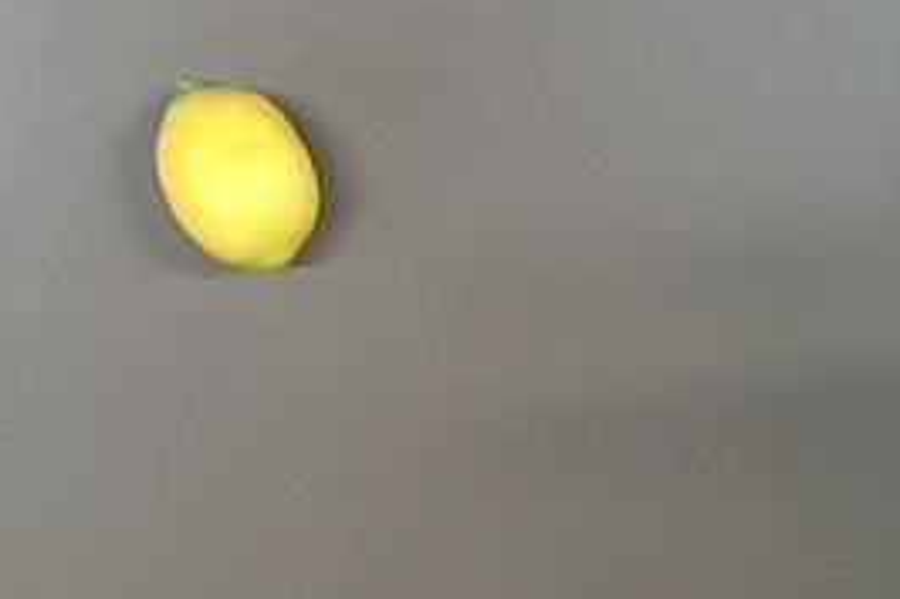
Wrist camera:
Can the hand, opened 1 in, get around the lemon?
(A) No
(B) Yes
A
